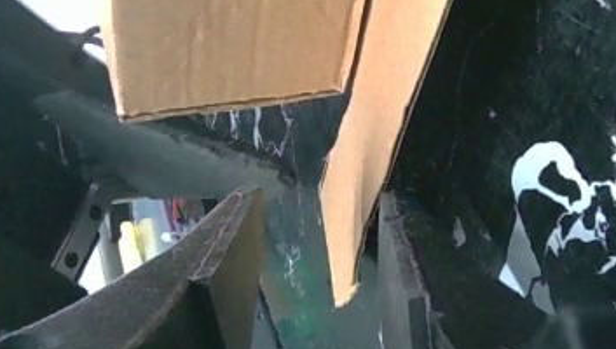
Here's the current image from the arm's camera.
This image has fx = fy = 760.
> What's the range from the camera to point (396, 72)?
16.0 centimeters
> What's the range from the camera to point (143, 273)?
10.1 centimeters
> What's the range from the camera to point (370, 330)?
22.9 centimeters
> What's the range from the camera to point (519, 138)?
13.5 centimeters
> What's the range from the camera to point (178, 91)?
18.4 centimeters
> What's the range from the camera to point (594, 267)?
12.1 centimeters
> What's the camera's distance to point (590, 327)?
3.7 centimeters
